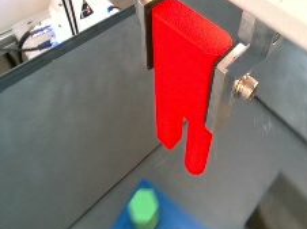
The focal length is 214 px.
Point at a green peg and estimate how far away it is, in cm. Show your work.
Location: (144, 209)
Edge pixels: (129, 213), (158, 213)
Size in pixels = 158 - 129 = 29 px
Actual size: about 4.2 cm
Distance = focal length * actual size / size in pixels = 214 * 4.2 / 29 = 31.0 cm
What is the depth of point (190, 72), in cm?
12.7
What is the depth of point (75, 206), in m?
0.390
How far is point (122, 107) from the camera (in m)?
0.425
